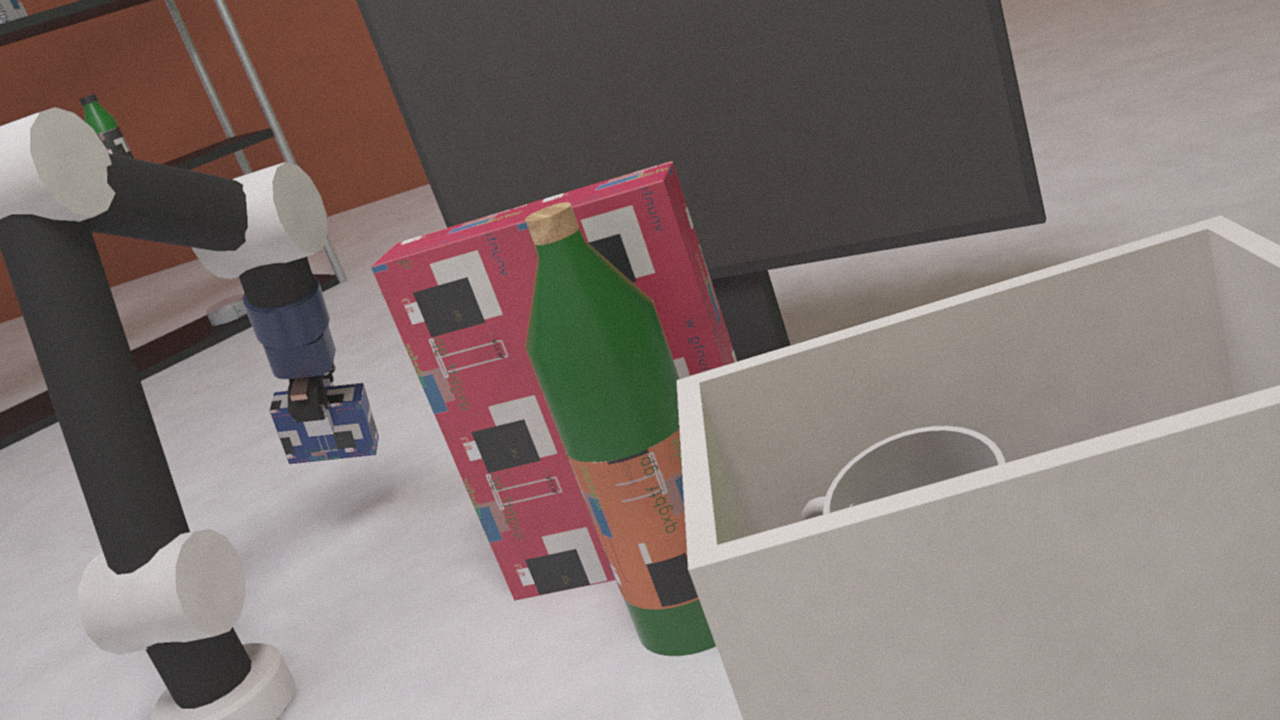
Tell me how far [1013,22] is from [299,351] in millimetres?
2053

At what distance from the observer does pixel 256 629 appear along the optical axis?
1024 mm

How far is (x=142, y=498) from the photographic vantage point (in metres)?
0.823

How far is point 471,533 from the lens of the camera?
1061 millimetres

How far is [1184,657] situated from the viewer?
46.2 cm

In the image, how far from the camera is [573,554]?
2.935 feet

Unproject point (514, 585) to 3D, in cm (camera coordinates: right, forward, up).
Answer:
(-10.1, 91.4, -18.1)

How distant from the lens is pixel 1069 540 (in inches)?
17.44

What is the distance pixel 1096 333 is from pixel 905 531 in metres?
0.235

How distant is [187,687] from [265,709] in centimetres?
5.9

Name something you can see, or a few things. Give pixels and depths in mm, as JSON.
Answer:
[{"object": "box", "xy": [345, 421], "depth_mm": 1106}, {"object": "bottle", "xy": [617, 425], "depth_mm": 716}]

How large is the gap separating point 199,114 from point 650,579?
2.830 metres

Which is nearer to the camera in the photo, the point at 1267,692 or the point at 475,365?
the point at 1267,692

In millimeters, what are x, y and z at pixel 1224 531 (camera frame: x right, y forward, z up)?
(226, 441, -66)

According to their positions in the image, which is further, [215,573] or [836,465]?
[215,573]

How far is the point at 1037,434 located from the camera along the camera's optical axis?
632mm

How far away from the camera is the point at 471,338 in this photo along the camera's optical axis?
0.833 meters

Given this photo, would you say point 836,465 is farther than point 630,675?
No
